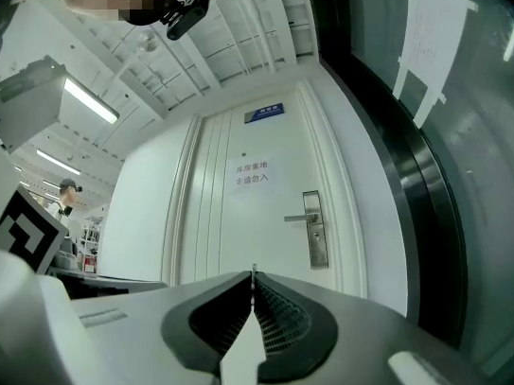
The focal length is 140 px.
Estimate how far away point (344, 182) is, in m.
0.538
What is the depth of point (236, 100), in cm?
103.1
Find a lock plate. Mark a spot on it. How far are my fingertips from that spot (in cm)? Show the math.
Where the fingertips would meet: at (251, 269), depth ≈ 10.7 cm
Lock plate: at (313, 231), depth ≈ 56.3 cm
Forward = object depth - fingertip depth = 56.3 - 10.7 = 45.6 cm
Right of the fingertips ≈ 22.9 cm
Down from the fingertips ≈ 6.7 cm
Straight-line distance = sqrt(forward^2 + right^2 + down^2) = sqrt(45.6^2 + 22.9^2 + 6.7^2) = 51.5 cm
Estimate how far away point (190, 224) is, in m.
0.807
